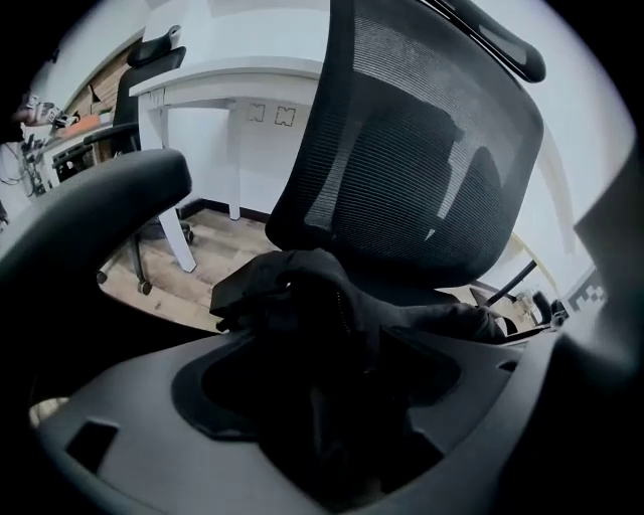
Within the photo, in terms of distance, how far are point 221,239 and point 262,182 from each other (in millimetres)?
398

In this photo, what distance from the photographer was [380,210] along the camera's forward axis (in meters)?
0.193

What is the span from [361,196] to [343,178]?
0.107 ft

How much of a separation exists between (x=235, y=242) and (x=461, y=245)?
3.017 feet

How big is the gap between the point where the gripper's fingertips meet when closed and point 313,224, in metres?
0.142

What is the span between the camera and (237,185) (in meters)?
0.793

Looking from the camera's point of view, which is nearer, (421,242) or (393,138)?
(393,138)

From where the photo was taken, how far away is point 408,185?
174 millimetres

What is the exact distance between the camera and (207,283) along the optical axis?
0.571m

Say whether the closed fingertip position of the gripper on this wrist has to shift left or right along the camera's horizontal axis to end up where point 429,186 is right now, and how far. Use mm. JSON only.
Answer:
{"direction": "right", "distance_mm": 141}

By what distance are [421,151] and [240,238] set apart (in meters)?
0.883

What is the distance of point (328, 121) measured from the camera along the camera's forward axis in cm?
13.4

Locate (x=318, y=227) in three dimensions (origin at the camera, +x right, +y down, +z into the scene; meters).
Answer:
(-0.005, -0.041, 0.213)

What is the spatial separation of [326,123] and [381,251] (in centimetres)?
19.6

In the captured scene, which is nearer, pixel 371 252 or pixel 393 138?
pixel 393 138

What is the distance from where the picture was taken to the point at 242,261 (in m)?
0.708

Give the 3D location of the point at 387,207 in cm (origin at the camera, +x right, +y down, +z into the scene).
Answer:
(8.9, -6.6, 19.0)

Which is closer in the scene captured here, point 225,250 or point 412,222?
point 412,222

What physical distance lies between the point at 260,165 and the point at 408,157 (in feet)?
2.666

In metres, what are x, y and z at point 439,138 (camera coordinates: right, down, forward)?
(0.155, -0.157, 0.140)

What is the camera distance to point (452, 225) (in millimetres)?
204

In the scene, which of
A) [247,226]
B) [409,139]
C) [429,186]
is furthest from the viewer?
[247,226]

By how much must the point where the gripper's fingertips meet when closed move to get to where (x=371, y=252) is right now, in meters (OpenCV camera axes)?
(0.074, -0.059, 0.130)

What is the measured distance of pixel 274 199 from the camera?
853 millimetres

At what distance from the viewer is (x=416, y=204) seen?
0.188 m

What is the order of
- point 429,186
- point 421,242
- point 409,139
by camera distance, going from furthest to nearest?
point 421,242, point 429,186, point 409,139
